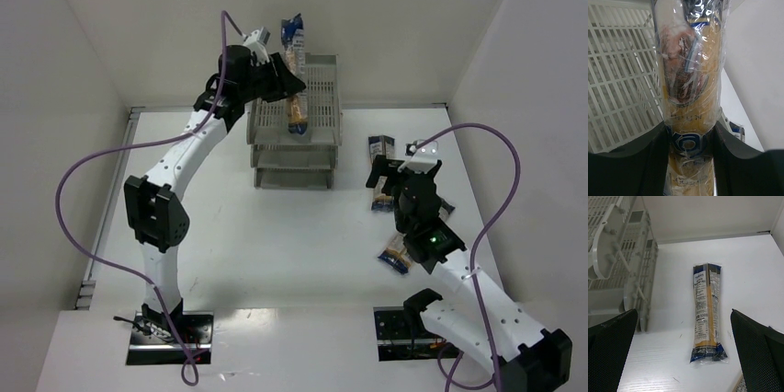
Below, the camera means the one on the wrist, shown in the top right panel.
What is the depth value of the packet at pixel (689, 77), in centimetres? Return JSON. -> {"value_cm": 10.1}
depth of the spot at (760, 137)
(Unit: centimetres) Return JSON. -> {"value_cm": 75.0}
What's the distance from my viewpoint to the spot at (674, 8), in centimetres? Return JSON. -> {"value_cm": 8.9}
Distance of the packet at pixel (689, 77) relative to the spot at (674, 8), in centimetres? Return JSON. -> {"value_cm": 3.9}
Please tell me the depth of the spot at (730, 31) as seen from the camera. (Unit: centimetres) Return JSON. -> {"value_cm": 69.2}
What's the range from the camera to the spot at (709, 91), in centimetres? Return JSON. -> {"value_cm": 10.7}
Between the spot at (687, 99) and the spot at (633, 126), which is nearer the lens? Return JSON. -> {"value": "spot at (687, 99)"}
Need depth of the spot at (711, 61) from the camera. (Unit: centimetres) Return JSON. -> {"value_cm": 10.0}
